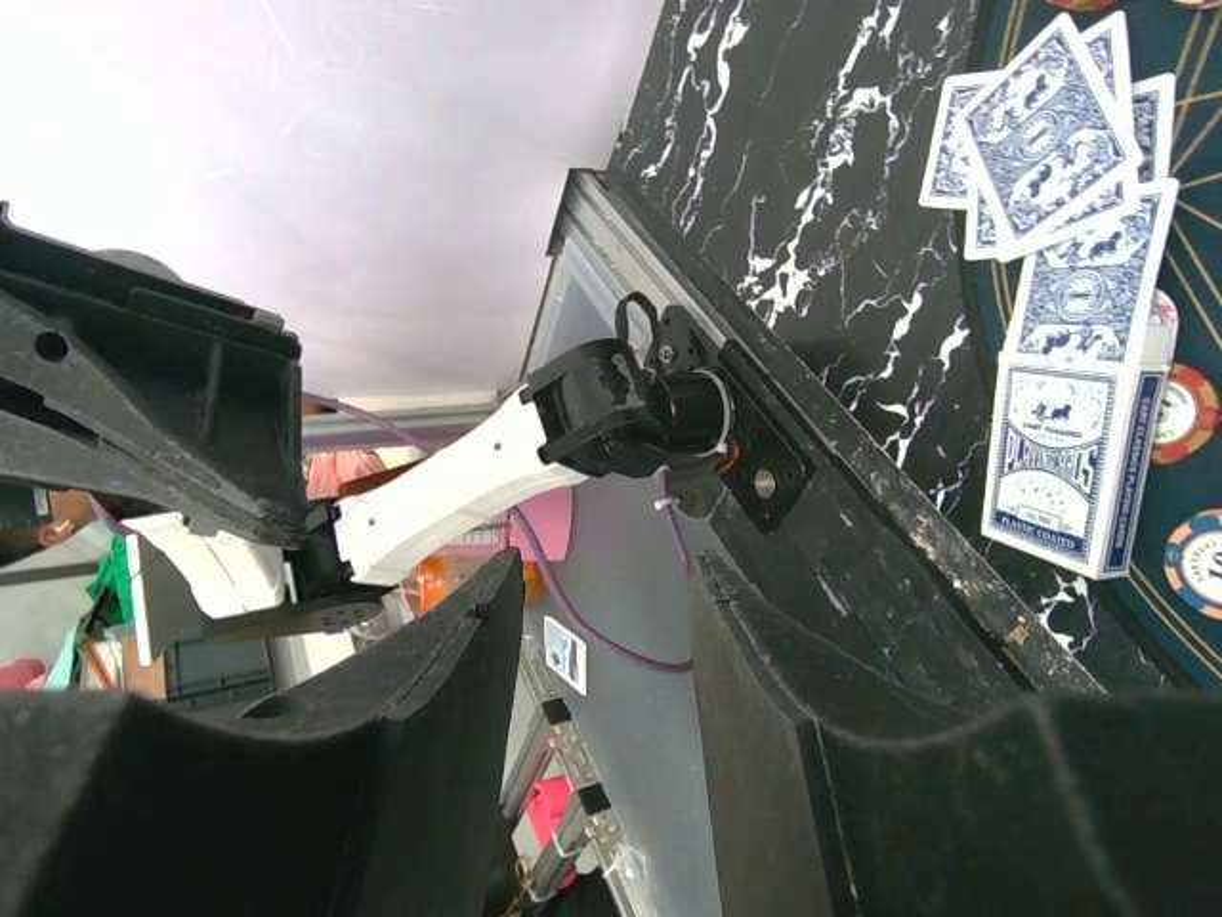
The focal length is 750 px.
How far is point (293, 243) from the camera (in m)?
0.668
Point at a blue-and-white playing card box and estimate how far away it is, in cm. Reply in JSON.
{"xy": [1072, 440], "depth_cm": 31.8}
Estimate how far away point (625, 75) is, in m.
0.647
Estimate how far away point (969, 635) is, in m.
0.411
